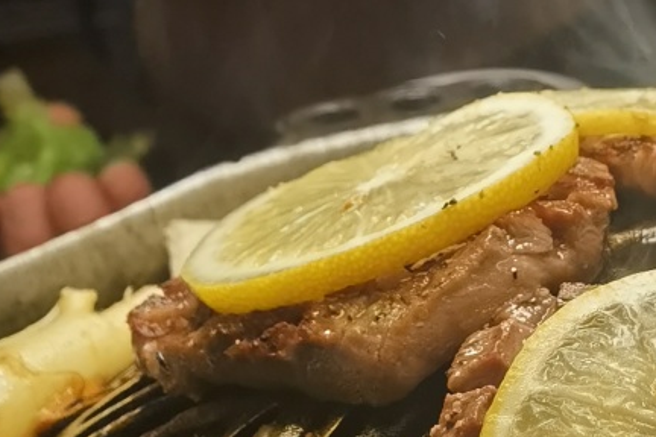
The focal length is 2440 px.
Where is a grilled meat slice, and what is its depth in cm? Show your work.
Position in the image: (381, 313)
Opposite edges: (158, 381), (606, 231)
Size in the image = sqrt((606 - 158)**2 + (381 - 231)**2) = 472 px
Real size ~ 6.3 cm
Distance from the camera = focal length * real size / size in the image = 2440 * 6.3 / 472 = 32.6 cm
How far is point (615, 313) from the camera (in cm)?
30.5
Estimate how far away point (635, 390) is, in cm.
29.5
